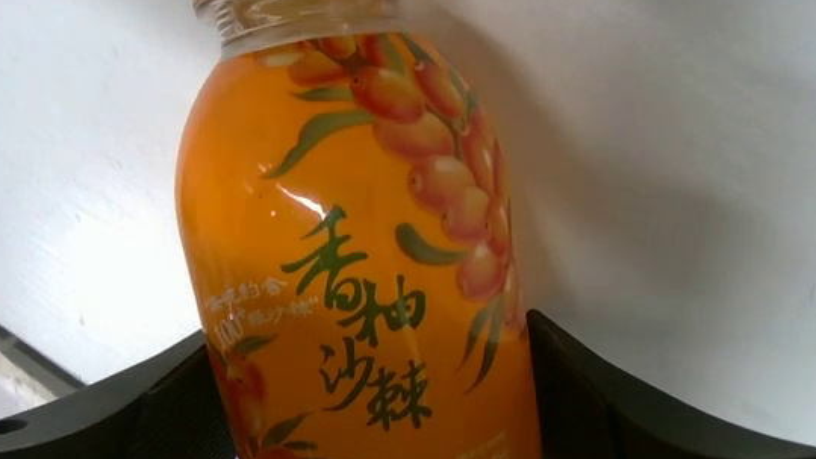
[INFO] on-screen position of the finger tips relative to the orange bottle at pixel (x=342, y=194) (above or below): Below.
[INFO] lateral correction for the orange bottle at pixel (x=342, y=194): Left 0.5 centimeters.
